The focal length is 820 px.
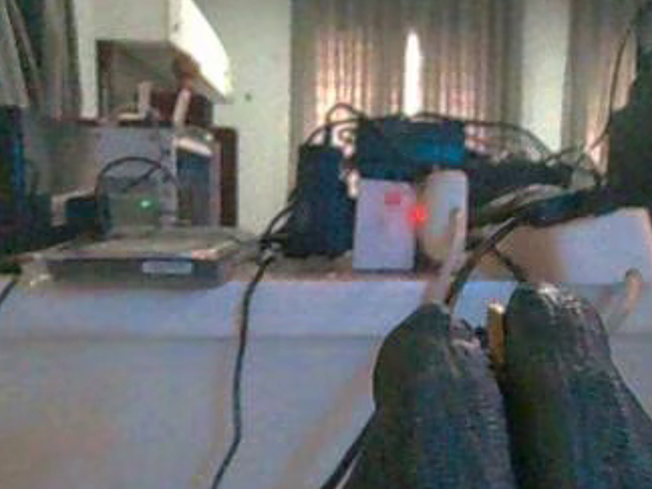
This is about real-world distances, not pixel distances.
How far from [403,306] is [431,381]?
1.447 ft

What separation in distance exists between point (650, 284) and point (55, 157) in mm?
430

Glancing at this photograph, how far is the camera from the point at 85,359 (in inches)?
20.45

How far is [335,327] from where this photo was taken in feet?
1.685

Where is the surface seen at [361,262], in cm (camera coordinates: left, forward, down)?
(-2.6, 57.1, 1.3)

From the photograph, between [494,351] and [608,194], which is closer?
[494,351]

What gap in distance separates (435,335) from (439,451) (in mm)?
20

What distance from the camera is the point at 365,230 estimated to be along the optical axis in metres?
0.570

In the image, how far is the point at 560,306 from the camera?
8.6cm

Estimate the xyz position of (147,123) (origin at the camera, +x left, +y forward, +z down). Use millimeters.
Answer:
(205, 985, -140)

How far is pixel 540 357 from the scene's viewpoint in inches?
3.09

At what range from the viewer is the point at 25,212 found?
565 millimetres

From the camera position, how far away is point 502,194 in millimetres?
574

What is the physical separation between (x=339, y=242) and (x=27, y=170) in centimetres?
21.2

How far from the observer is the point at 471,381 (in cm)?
7.5

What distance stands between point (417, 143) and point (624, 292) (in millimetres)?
173

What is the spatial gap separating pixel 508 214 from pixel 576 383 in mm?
488

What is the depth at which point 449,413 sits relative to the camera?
7.0cm

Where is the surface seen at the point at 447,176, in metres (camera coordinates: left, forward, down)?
(-0.080, 0.525, -0.044)
